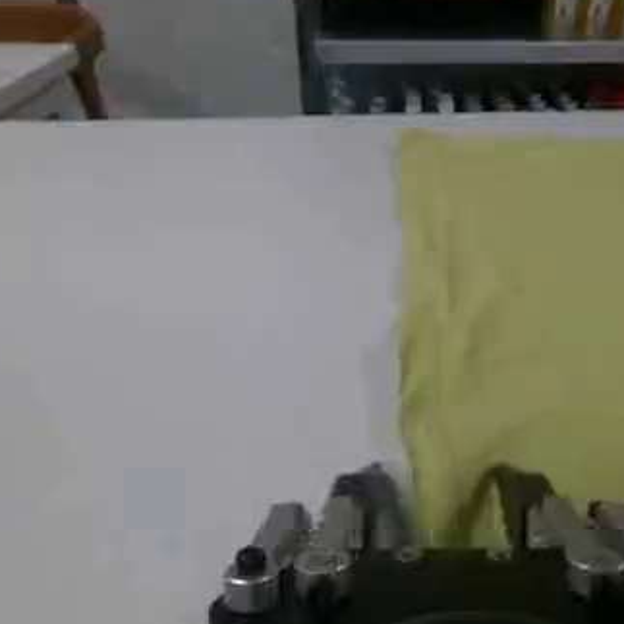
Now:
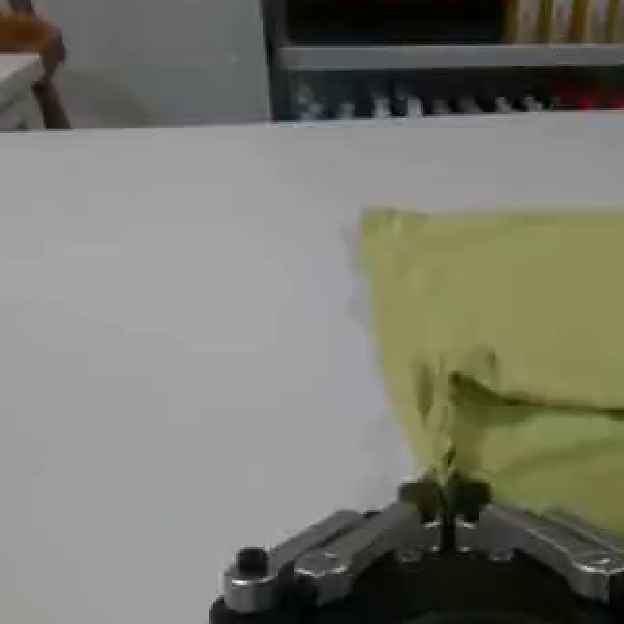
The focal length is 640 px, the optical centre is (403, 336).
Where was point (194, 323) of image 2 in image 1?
[195, 320]
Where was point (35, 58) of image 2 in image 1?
[71, 49]
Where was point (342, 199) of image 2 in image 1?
[357, 197]
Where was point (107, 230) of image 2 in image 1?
[120, 222]
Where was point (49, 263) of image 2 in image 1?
[60, 254]
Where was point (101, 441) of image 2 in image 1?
[91, 437]
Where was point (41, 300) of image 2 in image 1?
[49, 291]
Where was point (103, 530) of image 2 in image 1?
[83, 529]
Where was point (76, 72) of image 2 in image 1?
[115, 62]
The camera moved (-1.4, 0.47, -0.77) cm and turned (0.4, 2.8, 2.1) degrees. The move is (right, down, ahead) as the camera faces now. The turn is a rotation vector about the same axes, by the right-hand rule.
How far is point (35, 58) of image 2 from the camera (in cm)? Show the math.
Same point in image 1: (71, 49)
Lens distortion: small
Without the rotation = (71, 49) rotated by (-0.4, -2.8, -2.1) degrees = (21, 60)
Parallax in x = 21 - 35 = -14 px
Pixels from centre = 21 - 403 = -382 px
Depth = (focal length * move right - pixels from centre * move ahead) / parallax = (640 * (-1.4) - (-382) * (-0.77)) / (-14) = (-896 - 294.14) / (-14) = -1190.14 / (-14) = 85.0 cm
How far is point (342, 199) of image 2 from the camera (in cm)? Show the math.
Same point in image 1: (357, 197)
Lens distortion: small
Without the rotation = (357, 197) rotated by (-0.4, -2.8, -2.1) degrees = (321, 203)
Parallax in x = 321 - 342 = -21 px
Pixels from centre = 321 - 403 = -82 px
Depth = (focal length * move right - pixels from centre * move ahead) / parallax = (640 * (-1.4) - (-82) * (-0.77)) / (-21) = (-896 - 63.14) / (-21) = -959.14 / (-21) = 45.7 cm
